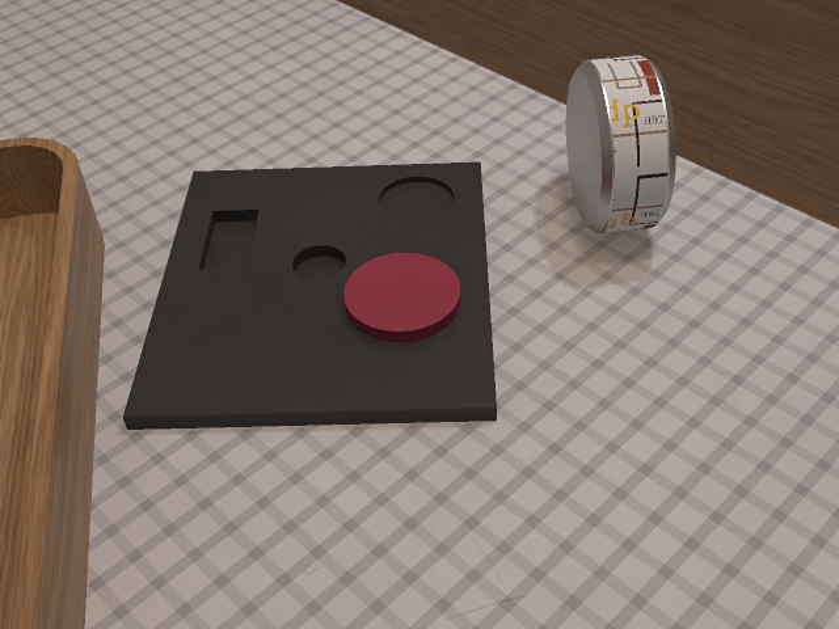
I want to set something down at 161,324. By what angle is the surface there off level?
0°.
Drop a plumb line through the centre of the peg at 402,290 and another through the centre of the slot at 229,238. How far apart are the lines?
4 inches.
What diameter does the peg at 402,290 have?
2 inches.
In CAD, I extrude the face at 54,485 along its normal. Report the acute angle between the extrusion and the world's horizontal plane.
2°.
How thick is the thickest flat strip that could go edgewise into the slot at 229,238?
1 inch.
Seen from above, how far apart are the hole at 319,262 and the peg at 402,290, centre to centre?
2 inches.
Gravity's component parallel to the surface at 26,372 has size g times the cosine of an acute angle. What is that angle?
90°.
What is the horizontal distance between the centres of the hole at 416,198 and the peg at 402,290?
3 inches.
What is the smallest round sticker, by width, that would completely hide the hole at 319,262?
1 inch.
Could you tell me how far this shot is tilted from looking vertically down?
46°.
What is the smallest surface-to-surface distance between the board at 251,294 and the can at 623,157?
2 inches.
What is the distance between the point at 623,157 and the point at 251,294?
7 inches.
